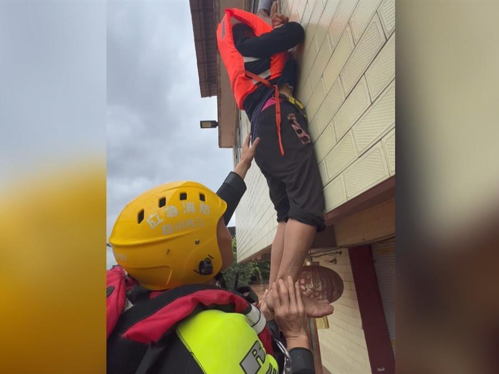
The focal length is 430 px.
**Is the black long-sleeve shirt seen at 265,60 or the rescuer's yellow helmet seen at 170,236 the nearer one?**
rescuer's yellow helmet

**how big is the orange life vest seen at 237,60 lengthwise
Use feet. Round it.**
2

**The black shorts seen at 290,165 is how far from the camera in feet? Round it.**
5

